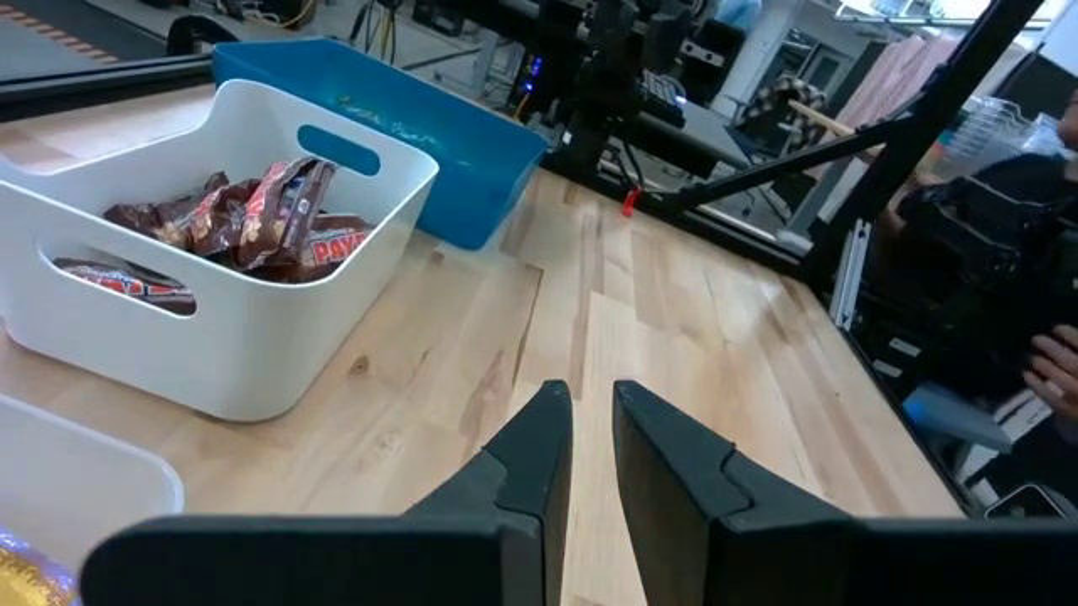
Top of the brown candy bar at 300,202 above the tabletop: 2.7 inches
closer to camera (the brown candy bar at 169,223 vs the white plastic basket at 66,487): the white plastic basket
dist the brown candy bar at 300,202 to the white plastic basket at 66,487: 6.7 inches
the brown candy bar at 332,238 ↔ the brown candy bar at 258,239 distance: 2.0 inches
